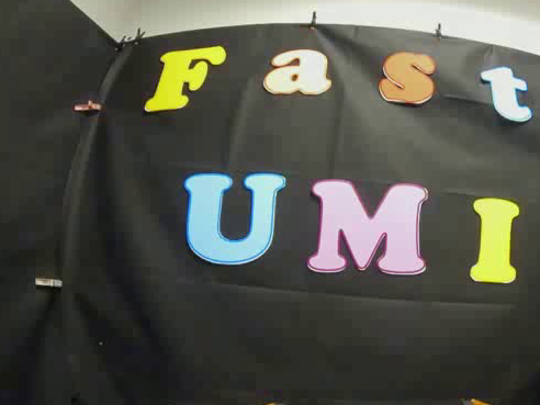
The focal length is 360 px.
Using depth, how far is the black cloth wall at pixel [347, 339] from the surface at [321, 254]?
About 296 millimeters.
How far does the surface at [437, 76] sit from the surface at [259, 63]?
About 658 millimeters.
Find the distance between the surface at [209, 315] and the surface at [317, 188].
About 546 millimeters.
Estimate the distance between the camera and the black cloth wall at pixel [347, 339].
About 941 millimeters.
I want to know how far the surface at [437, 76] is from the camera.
About 1164 millimeters.
